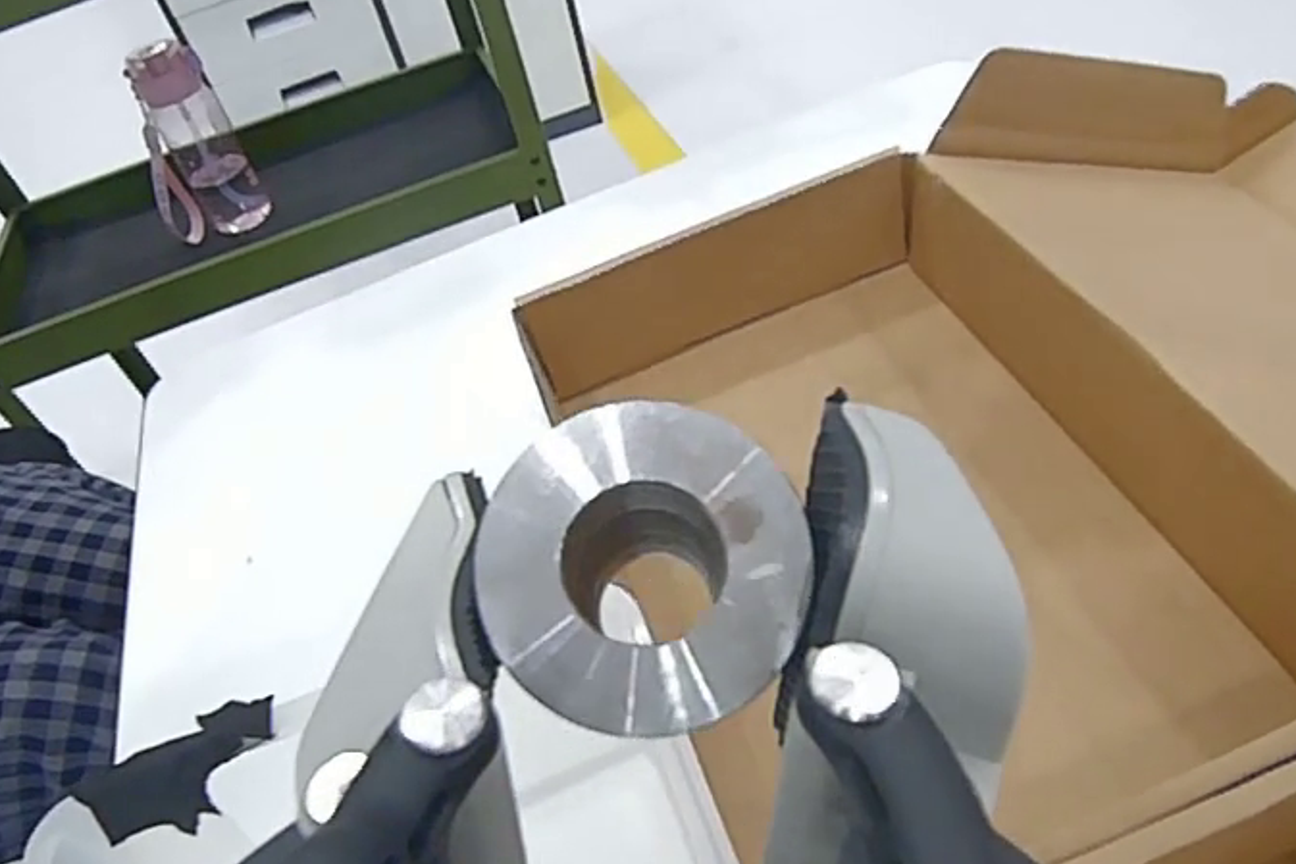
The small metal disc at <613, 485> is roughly 3.9 centimetres across.
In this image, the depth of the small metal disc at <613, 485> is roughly 11.1 centimetres.
